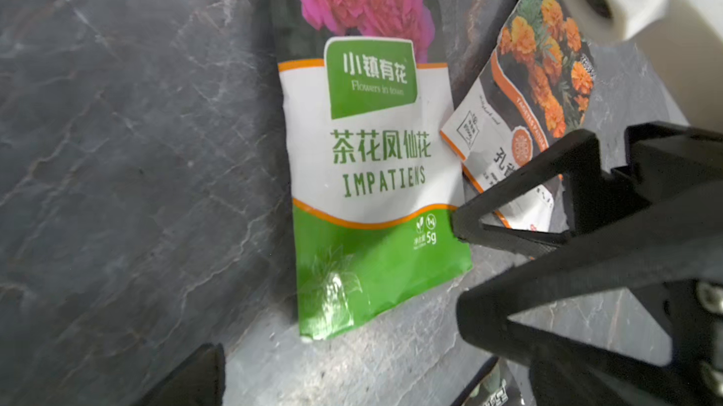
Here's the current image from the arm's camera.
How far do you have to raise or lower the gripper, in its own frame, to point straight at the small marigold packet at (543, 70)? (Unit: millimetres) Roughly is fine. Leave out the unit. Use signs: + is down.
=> -38
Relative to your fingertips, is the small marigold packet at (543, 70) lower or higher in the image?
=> higher
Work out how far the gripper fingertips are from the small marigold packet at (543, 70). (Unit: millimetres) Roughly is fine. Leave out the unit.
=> 215
